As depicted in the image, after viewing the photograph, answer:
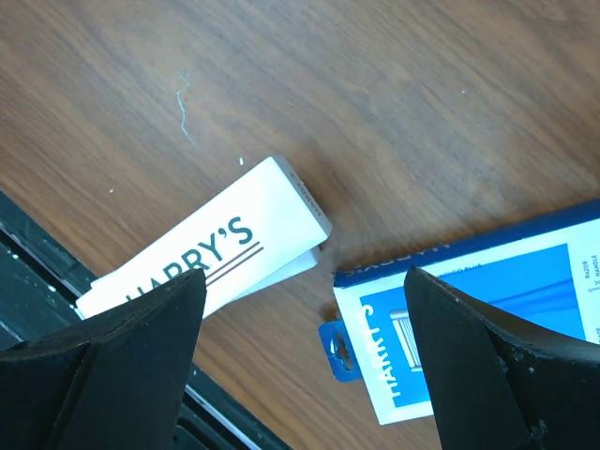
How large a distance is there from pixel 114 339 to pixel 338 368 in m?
0.228

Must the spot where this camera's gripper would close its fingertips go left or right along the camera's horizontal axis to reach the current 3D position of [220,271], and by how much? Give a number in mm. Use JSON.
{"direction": "left", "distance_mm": 50}

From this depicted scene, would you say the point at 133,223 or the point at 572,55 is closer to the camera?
the point at 572,55

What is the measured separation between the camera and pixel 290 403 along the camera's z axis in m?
0.317

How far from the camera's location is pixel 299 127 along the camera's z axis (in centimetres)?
26.3

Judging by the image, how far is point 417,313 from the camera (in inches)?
5.23

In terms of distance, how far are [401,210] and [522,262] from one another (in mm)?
84

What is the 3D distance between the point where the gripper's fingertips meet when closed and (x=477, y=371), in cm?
7.7

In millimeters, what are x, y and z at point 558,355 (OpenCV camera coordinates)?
(42, 21, 61)

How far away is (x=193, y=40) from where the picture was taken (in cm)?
25.9

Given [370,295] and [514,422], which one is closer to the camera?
[514,422]

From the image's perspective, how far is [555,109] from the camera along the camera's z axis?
9.39 inches

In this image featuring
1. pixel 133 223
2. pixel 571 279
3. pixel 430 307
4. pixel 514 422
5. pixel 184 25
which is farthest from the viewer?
pixel 133 223

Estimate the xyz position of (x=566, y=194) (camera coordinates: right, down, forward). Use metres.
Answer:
(0.177, -0.025, 0.249)

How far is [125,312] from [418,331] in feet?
0.314

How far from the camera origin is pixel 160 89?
0.886 ft

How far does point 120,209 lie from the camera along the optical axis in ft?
0.971

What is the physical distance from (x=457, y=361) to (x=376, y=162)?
0.602ft

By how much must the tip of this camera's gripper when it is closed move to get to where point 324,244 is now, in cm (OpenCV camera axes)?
(1.4, -0.8, 13.0)

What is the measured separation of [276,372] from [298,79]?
23.3 cm

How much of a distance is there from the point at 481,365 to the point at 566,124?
22.6 centimetres

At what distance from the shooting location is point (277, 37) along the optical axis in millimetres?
252

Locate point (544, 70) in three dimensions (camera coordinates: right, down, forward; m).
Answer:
(0.152, -0.103, 0.235)

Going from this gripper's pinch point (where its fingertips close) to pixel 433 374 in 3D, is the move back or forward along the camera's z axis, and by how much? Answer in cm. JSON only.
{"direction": "back", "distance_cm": 3.3}

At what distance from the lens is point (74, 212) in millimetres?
302

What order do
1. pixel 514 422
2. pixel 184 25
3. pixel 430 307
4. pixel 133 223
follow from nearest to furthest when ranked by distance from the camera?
pixel 514 422 → pixel 430 307 → pixel 184 25 → pixel 133 223

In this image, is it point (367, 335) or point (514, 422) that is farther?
point (367, 335)
